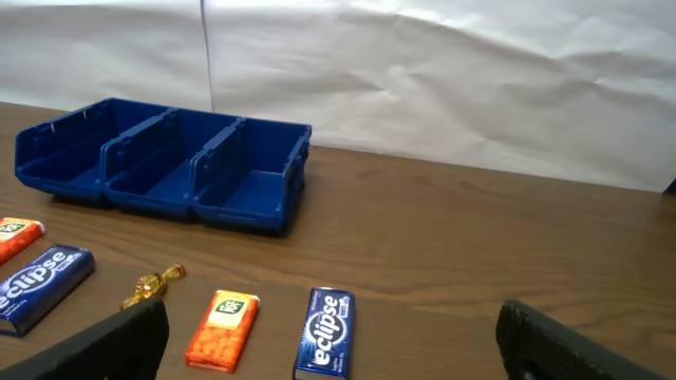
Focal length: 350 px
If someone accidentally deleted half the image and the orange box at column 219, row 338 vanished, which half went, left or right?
Left.

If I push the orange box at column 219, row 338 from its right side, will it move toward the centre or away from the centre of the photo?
Away from the centre.

